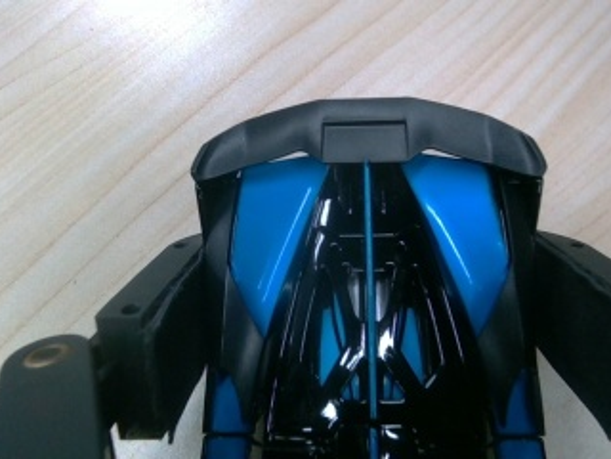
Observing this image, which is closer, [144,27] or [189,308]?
[189,308]

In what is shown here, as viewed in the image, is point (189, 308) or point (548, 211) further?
point (548, 211)

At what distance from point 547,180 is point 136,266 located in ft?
0.377

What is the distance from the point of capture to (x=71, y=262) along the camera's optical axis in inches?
4.56

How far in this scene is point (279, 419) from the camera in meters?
0.071

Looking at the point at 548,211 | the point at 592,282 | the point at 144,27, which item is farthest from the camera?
the point at 144,27

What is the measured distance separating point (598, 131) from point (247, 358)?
0.380ft

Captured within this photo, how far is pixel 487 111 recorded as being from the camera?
0.119m

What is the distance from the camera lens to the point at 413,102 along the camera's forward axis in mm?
76

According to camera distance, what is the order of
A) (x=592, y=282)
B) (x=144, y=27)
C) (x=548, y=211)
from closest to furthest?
1. (x=592, y=282)
2. (x=548, y=211)
3. (x=144, y=27)

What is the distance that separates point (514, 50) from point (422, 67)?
30 mm

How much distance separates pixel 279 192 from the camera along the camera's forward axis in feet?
0.255

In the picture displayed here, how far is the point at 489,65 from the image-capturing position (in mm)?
124

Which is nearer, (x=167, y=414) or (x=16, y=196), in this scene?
(x=167, y=414)

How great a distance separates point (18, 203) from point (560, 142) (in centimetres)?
15.6

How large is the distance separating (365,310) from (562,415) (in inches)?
2.42

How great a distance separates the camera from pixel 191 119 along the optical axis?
12.7 centimetres

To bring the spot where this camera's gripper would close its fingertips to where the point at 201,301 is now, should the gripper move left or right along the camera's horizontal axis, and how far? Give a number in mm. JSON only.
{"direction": "left", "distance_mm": 36}

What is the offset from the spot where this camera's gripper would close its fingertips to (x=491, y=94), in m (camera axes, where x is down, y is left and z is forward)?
(-0.048, -0.040, 0.008)

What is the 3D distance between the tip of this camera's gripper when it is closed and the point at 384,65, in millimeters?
61

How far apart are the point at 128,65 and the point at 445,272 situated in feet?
0.390

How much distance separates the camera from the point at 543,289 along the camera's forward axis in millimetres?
79

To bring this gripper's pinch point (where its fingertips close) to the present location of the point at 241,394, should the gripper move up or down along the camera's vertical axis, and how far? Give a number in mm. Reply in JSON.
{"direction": "down", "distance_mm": 21}

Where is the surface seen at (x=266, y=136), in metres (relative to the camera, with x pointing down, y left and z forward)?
(-0.017, 0.007, 0.078)

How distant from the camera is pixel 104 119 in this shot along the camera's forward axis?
0.129 meters

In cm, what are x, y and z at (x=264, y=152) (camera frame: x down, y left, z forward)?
(-1.4, 0.8, 7.8)

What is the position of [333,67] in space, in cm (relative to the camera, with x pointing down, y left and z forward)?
(-5.0, -0.9, 12.9)
